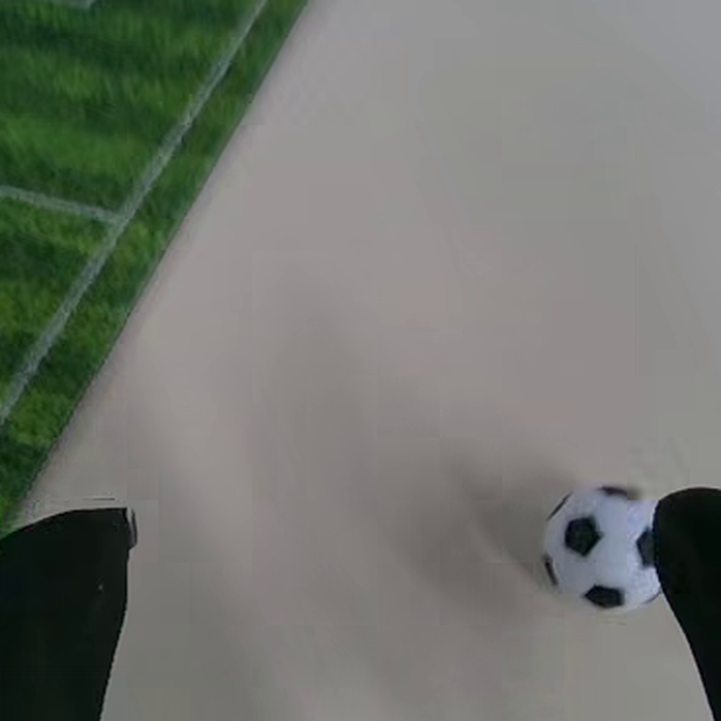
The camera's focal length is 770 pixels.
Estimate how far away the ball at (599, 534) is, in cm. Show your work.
Actual span ~ 2.1 cm
Edges: (598, 487), (603, 608)
Span in the image = sqrt((603 - 598)**2 + (608 - 487)**2) = 121 px
Distance from the camera = focal length * actual span / span in the image = 770 * 2.1 / 121 = 13.4 cm
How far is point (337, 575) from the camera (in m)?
0.150
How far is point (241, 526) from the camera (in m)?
0.154
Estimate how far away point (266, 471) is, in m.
0.160
